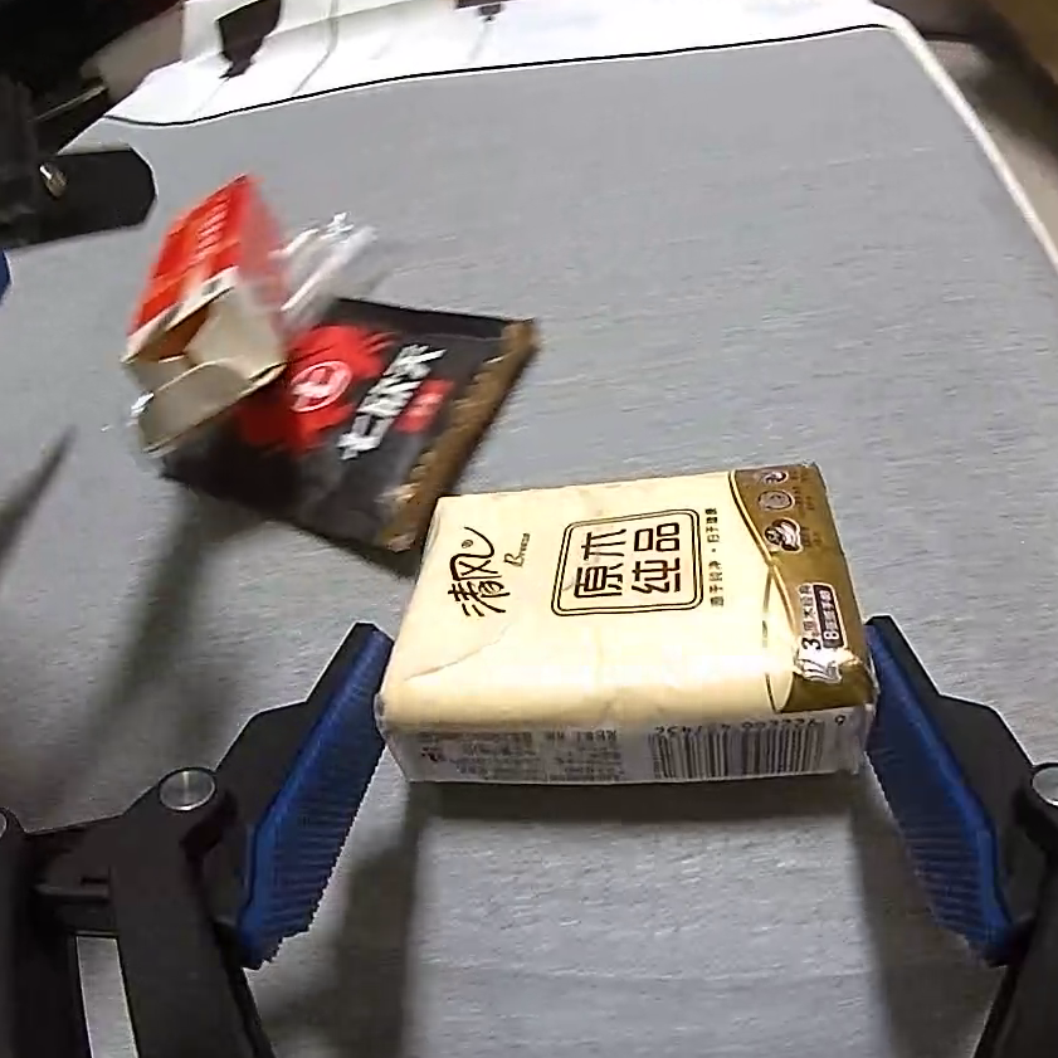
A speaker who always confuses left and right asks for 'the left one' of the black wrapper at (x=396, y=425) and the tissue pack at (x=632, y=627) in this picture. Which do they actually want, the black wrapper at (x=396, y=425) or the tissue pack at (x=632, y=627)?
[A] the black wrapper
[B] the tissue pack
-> B
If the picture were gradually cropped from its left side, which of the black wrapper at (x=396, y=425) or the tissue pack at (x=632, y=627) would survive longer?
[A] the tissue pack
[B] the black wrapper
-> A
